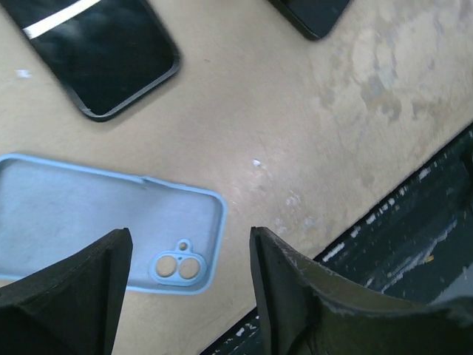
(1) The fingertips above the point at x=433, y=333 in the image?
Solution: yes
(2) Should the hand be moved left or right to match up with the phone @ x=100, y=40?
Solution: left
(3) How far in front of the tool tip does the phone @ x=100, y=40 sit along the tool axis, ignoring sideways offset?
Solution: approximately 0.111 metres
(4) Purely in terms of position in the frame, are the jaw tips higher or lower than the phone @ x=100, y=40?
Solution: lower
